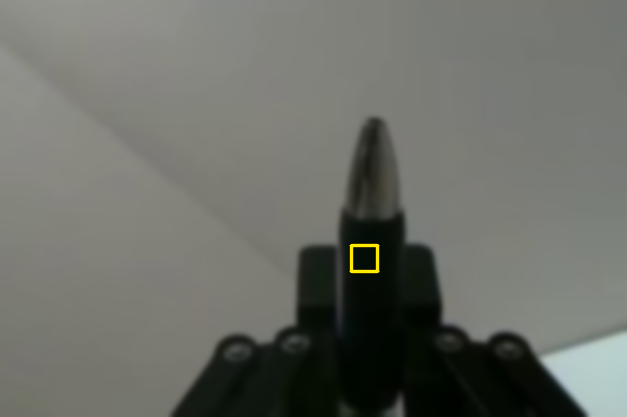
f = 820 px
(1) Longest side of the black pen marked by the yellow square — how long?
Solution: I'd say 54 mm.
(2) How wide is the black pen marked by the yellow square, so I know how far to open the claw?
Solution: That'd be about 12 mm.
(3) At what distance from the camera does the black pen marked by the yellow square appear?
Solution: Maybe 148 mm.
